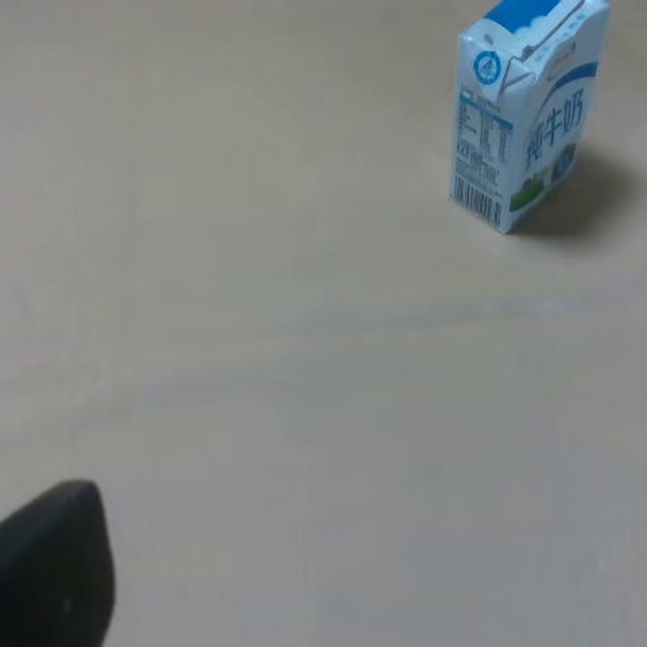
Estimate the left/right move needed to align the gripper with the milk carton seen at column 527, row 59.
4.9 cm to the right.

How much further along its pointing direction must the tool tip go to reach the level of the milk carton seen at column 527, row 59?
27.2 cm.

